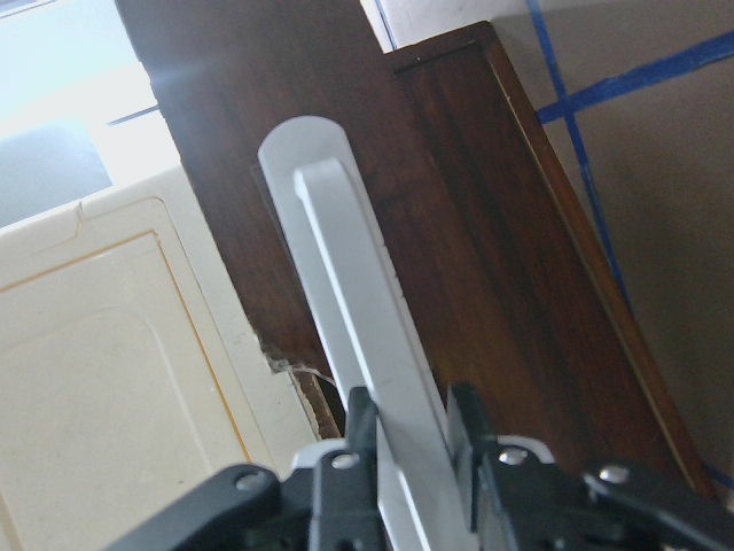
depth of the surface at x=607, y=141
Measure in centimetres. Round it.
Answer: ~29 cm
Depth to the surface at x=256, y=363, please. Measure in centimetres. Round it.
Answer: ~31 cm
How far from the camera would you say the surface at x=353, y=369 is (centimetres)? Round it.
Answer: ~16 cm
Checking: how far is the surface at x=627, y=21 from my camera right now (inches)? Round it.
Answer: ~10 in
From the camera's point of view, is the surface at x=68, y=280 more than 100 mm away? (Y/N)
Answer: Y
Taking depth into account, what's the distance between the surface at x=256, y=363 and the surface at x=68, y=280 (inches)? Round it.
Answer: ~5 in
